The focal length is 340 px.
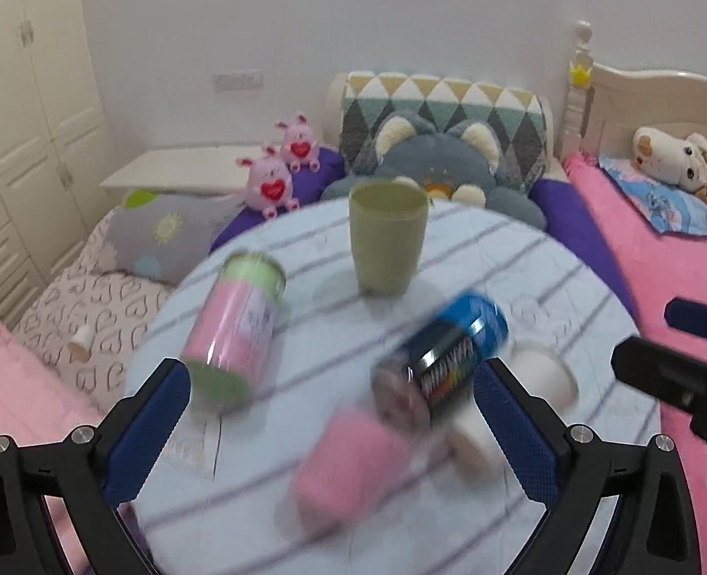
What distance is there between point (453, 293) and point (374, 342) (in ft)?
0.359

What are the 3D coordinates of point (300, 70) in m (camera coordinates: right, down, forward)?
(-0.190, -0.818, 1.102)

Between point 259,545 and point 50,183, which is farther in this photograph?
point 50,183

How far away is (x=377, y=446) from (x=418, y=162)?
839mm

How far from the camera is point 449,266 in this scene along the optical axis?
0.400 meters

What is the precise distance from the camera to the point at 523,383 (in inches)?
8.53

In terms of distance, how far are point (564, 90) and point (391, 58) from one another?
0.643m

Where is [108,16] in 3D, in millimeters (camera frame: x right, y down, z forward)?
(-1205, -1334, 966)

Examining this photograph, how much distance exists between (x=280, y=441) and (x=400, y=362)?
0.371 ft

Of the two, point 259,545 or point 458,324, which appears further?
point 458,324

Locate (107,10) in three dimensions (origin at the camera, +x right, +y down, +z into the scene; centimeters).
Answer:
(-120.7, -135.9, 94.2)

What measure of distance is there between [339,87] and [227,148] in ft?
2.152

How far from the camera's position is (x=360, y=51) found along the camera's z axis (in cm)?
101.1

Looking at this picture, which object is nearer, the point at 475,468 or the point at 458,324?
the point at 475,468

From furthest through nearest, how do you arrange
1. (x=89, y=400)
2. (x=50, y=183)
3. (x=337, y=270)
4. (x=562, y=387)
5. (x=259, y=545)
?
(x=50, y=183) → (x=89, y=400) → (x=337, y=270) → (x=562, y=387) → (x=259, y=545)

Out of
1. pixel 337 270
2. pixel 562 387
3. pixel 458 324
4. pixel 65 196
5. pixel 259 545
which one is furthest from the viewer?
pixel 65 196

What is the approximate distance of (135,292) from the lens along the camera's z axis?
0.974 meters

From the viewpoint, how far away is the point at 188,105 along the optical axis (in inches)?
50.77

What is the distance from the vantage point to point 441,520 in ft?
0.658

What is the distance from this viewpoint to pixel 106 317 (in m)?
0.894

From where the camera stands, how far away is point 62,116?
1115 millimetres

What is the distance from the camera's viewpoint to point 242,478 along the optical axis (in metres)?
0.223

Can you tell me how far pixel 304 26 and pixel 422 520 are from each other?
1.368 m
